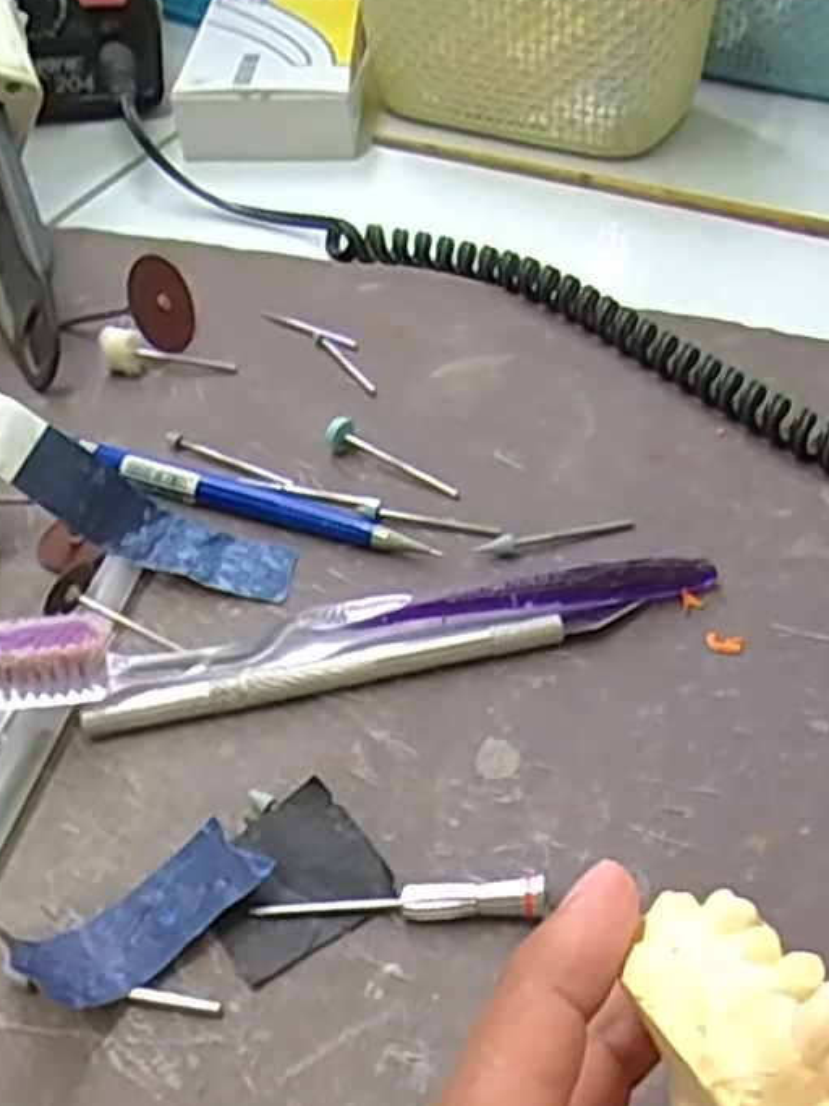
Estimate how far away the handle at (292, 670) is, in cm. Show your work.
Opposite edges: (79, 724), (561, 622)
Physical size ≈ 12.0 cm
Size in the image = √((561 − 79)² + (724 − 622)²) = 493 px
Focal length ≈ 1060 px
Distance from the camera = focal length × physical size ÷ size in the image = 1060 × 12.0 ÷ 493 = 25.8 cm
